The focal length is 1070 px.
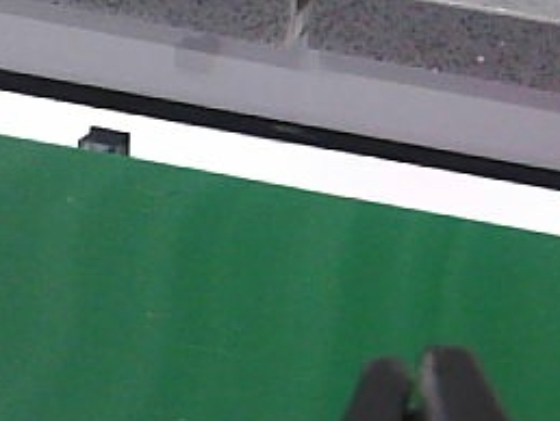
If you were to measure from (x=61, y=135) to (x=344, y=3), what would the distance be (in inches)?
6.47

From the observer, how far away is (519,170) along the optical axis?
0.568 metres

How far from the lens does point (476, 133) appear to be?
0.562 metres

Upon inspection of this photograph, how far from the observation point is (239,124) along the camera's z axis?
1.950 ft

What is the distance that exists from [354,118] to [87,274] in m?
0.266

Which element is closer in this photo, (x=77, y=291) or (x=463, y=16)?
(x=77, y=291)

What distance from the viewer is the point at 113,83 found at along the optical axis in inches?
23.74

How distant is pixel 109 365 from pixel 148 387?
14mm

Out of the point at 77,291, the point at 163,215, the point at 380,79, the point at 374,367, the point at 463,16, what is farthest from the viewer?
the point at 380,79

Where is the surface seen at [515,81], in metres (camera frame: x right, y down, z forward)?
(0.118, -0.065, 0.526)

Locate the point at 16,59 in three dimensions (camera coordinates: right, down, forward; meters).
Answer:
(-0.144, -0.084, 0.610)

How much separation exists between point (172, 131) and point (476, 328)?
11.67 inches

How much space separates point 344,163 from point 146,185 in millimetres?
198

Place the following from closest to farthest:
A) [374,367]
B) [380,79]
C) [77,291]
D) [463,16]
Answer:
[374,367] → [77,291] → [463,16] → [380,79]

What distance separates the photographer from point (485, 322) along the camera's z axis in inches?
13.03

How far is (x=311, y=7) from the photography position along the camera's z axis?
0.536 meters

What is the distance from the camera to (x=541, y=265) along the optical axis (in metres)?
0.360

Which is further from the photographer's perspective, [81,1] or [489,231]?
[81,1]

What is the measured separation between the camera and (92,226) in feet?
1.188

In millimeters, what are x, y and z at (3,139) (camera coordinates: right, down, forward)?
(-101, -26, 408)

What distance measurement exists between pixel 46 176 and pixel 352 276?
0.383 ft

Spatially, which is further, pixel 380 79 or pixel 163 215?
pixel 380 79

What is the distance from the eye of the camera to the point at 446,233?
1.225 ft
